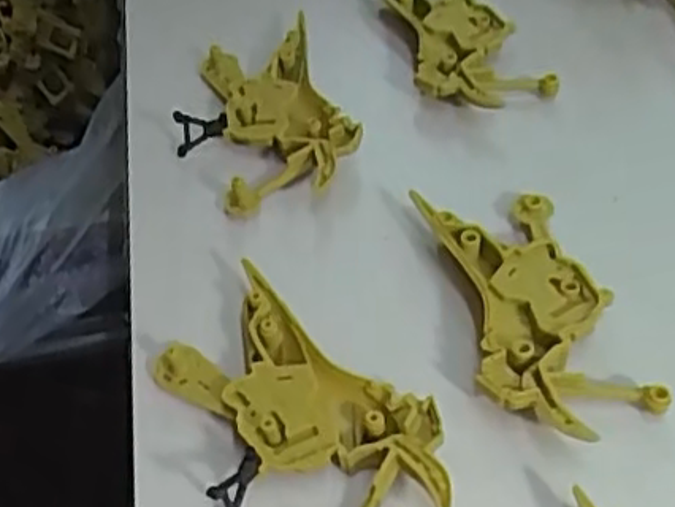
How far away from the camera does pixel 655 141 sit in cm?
37.1

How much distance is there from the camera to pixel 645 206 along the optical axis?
13.70 inches

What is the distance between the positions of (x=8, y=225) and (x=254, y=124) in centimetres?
18.8

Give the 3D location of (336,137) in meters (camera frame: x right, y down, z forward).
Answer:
(0.000, -0.043, 0.356)

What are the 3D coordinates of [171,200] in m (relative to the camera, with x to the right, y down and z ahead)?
(-0.064, -0.021, 0.366)

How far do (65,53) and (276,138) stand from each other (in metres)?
0.36

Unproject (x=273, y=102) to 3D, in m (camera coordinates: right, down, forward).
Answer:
(-0.025, -0.060, 0.378)

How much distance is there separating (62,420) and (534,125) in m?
0.43

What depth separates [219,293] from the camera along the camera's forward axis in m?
0.33

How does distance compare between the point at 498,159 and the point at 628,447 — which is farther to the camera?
the point at 498,159

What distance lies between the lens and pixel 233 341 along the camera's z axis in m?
0.32

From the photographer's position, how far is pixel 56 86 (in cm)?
69.0

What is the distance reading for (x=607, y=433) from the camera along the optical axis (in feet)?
0.93

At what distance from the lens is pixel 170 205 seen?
0.36 m

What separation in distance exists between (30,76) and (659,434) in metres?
0.54

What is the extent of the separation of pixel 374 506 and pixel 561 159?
164mm

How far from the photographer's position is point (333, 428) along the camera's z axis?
277 mm

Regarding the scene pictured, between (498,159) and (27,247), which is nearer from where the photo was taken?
(498,159)

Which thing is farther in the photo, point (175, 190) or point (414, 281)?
point (175, 190)

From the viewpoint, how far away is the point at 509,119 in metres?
0.37

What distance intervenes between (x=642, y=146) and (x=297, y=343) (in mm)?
162

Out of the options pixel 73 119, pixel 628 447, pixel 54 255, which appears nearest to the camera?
pixel 628 447

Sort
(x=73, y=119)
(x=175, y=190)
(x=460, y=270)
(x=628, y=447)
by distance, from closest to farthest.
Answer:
(x=628, y=447) < (x=460, y=270) < (x=175, y=190) < (x=73, y=119)
